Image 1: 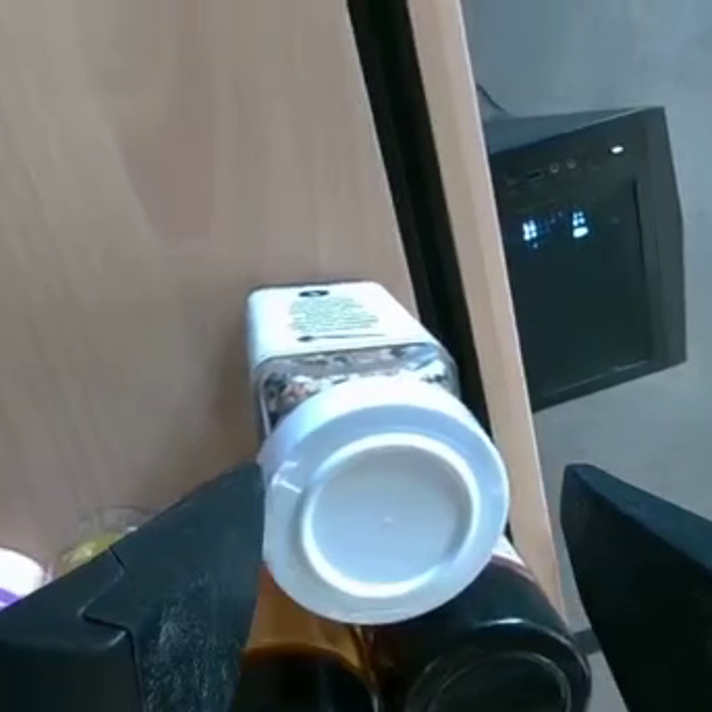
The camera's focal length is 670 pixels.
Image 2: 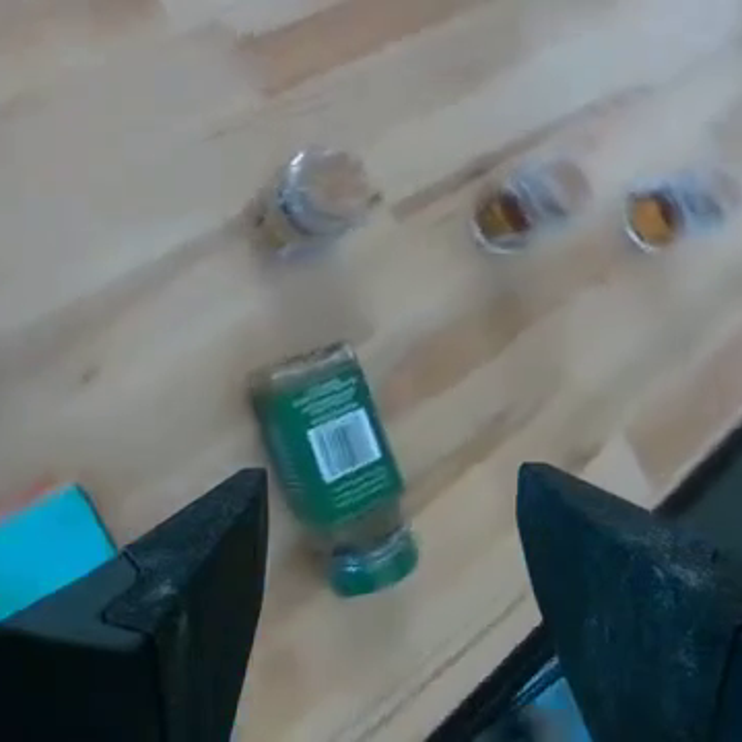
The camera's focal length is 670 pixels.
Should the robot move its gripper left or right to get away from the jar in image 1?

left

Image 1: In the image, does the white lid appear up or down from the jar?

up

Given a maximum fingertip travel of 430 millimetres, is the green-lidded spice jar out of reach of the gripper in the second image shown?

Nope

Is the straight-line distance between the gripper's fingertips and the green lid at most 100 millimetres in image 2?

Nope

